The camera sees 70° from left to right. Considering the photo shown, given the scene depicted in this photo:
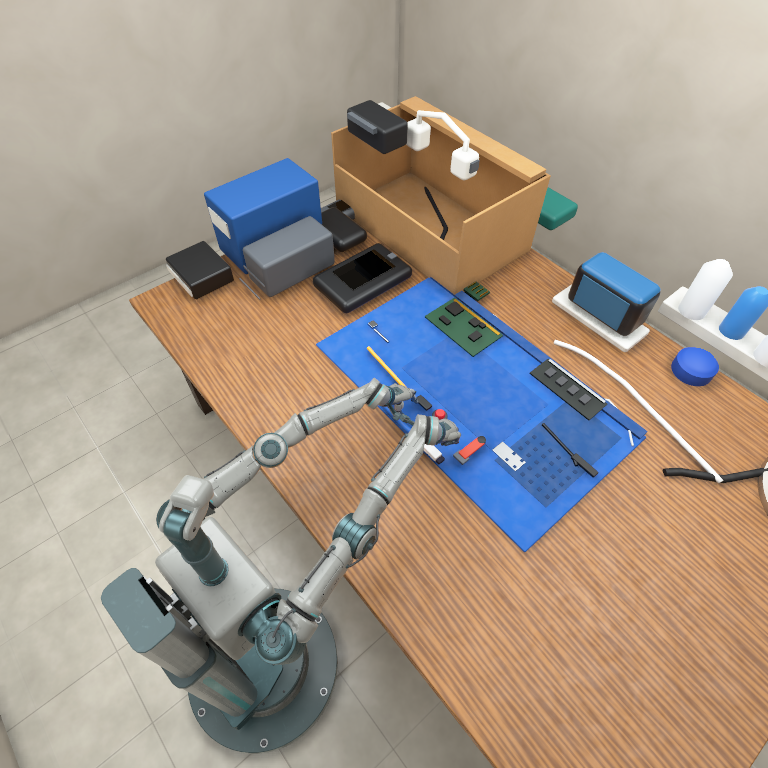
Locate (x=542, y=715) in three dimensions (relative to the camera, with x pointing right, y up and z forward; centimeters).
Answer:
(38.3, -80.1, 132.1)

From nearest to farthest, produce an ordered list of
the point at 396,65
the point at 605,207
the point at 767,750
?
the point at 767,750, the point at 605,207, the point at 396,65

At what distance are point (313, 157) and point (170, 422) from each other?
200.9cm

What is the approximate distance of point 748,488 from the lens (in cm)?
168.8

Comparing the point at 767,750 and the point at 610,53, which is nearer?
the point at 767,750

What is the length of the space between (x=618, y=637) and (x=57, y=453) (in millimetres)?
2451

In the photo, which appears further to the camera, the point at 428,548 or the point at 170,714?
the point at 170,714

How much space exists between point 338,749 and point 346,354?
1367 mm

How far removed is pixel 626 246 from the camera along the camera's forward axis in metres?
2.96

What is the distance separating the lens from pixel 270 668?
6.187 feet

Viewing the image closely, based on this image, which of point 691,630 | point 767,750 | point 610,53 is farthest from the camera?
point 610,53

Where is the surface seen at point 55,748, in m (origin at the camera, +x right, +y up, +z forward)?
(-1.125, -1.249, 1.873)

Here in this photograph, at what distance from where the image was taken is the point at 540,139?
303.2cm

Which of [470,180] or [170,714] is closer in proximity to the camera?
[170,714]

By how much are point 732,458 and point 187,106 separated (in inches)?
116.28

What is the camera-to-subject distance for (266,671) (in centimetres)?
188.0

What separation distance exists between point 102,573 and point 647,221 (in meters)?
3.01

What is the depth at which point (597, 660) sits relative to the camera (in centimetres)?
139.5

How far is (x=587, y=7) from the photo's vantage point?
2.47 meters

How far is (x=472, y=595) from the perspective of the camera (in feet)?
4.89

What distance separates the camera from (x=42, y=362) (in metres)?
2.90

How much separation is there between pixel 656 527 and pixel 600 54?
217.0 centimetres

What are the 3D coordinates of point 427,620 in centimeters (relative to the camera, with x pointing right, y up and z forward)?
(11.5, -62.7, 145.0)
